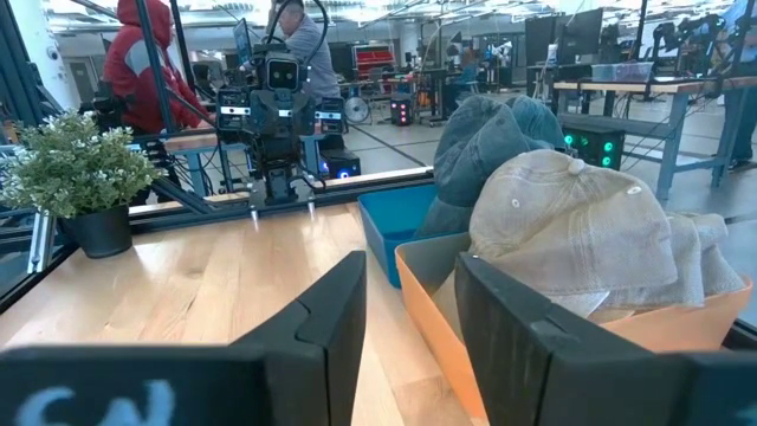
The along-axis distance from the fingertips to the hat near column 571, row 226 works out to 6.8 inches.
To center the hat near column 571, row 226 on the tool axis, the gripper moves 5.4 inches right and 2.2 inches down.
